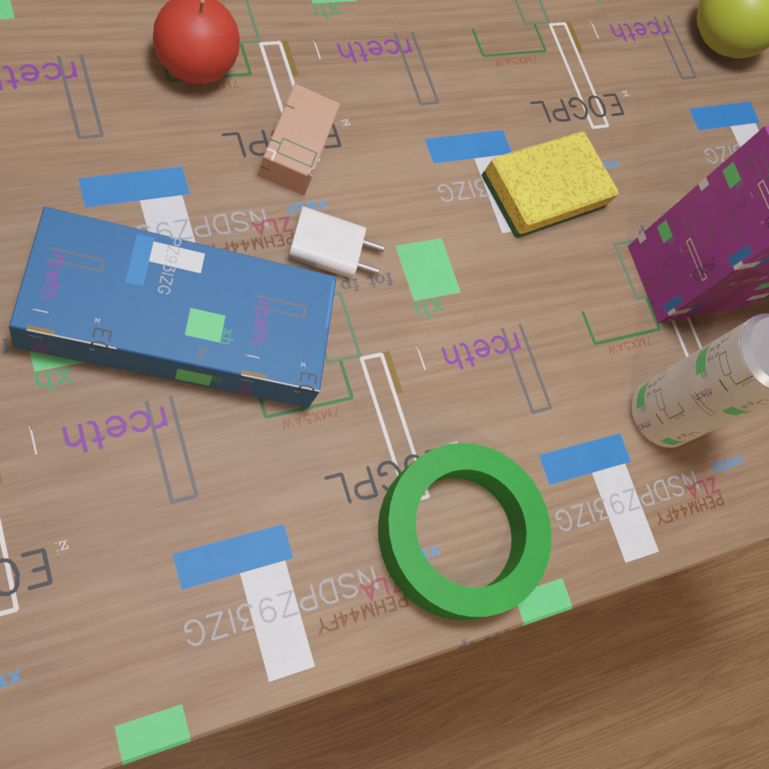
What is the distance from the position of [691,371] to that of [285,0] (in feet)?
1.368

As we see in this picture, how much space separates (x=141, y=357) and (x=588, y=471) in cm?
31.8

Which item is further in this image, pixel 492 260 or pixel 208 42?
pixel 492 260

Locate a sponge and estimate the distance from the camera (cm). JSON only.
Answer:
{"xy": [549, 184], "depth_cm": 69.3}

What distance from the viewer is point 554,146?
0.706 m

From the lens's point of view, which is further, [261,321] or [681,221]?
[681,221]

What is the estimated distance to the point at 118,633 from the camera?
523mm

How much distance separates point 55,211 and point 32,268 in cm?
4.1

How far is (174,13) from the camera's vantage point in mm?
612

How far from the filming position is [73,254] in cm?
55.3

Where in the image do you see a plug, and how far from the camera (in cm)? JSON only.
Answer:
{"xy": [330, 243], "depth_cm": 63.2}

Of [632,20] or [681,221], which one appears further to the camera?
[632,20]

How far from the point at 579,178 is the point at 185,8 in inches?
12.33

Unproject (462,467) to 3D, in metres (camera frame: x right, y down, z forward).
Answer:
(0.051, 0.054, 0.594)

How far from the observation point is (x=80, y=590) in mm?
525

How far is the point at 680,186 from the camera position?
0.764m

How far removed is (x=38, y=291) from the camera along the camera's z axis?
1.768ft

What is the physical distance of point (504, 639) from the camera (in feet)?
4.563

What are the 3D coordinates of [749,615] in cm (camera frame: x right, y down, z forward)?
(61.3, 38.9, 152.9)
